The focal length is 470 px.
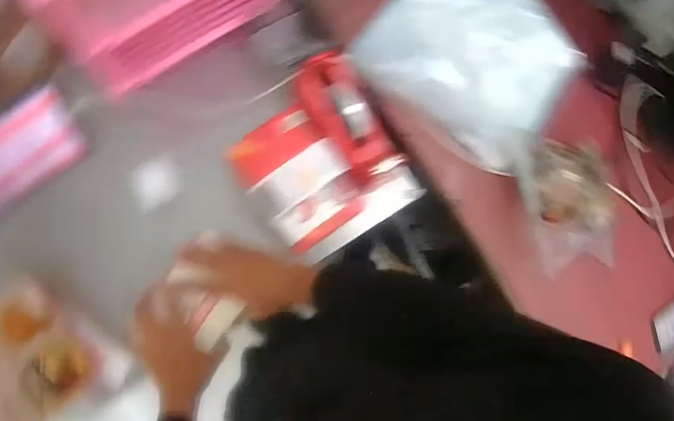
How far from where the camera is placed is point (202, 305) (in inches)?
23.82

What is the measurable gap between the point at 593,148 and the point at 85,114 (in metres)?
0.785

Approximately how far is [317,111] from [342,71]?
0.067m

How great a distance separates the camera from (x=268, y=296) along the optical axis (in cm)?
64.3

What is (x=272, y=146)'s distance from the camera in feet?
2.158

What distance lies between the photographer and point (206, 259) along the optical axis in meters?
0.613

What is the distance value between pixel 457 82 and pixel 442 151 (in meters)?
0.117

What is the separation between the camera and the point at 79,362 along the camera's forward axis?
0.609 meters

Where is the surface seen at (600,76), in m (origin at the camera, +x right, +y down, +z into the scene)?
(0.471, -0.258, 0.740)

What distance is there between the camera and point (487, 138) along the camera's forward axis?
69.0 cm

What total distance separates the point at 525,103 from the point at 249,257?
470mm

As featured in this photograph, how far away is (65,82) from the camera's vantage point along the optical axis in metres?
0.596

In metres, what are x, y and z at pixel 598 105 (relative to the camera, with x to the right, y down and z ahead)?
(0.462, -0.202, 0.738)

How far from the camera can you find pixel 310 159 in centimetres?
64.7

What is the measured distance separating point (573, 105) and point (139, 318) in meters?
0.747

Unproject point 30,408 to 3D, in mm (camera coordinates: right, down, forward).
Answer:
(-469, 278, 555)

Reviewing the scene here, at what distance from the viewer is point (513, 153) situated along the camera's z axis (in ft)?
2.210
